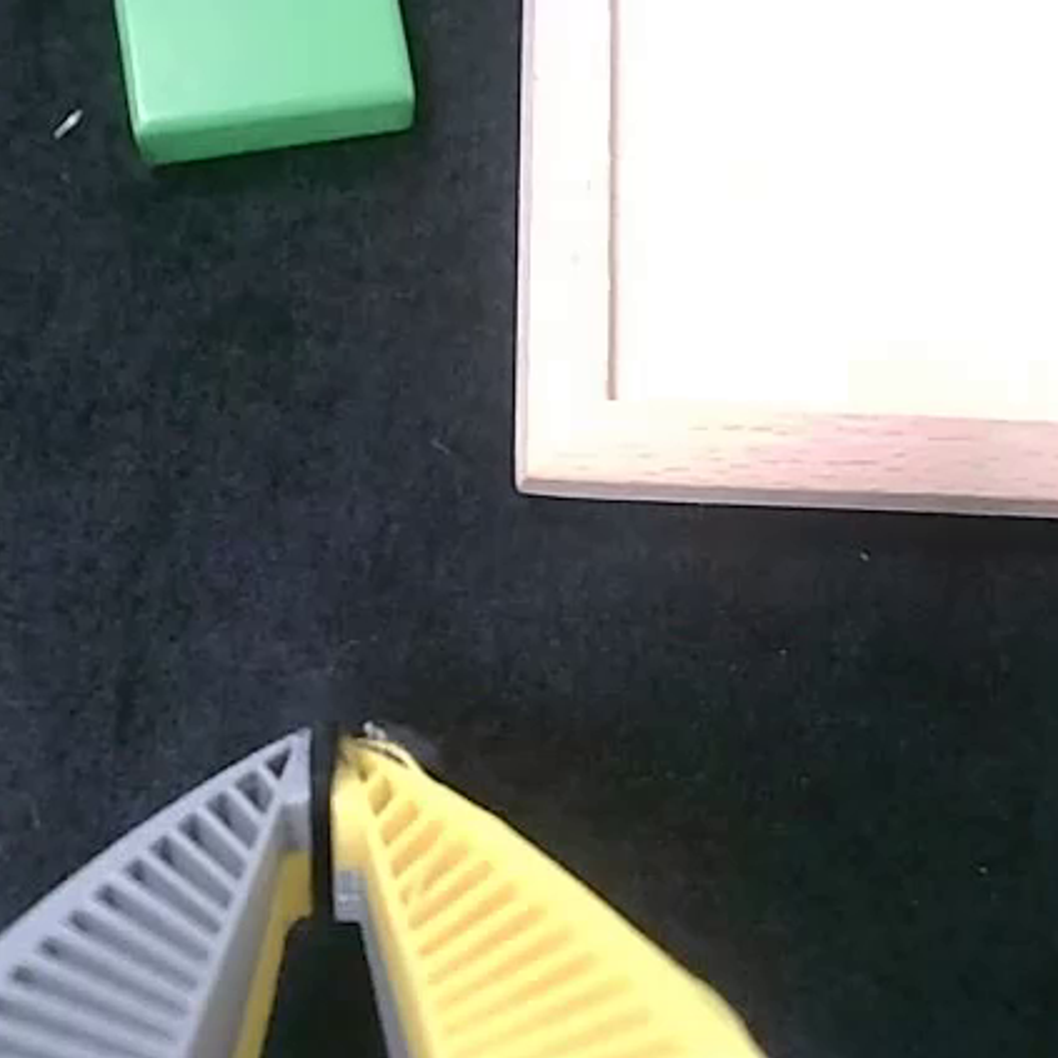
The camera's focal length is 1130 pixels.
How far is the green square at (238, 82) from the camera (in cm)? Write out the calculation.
True size ≈ 3.5 cm
Endpoints: (123, 82), (413, 82)
Size in pixels = 413 - 123 = 290 px
Distance = focal length × true size / size in pixels = 1130 × 3.5 / 290 = 13.6 cm
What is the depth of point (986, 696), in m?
0.14
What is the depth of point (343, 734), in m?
0.14
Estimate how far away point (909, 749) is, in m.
0.14
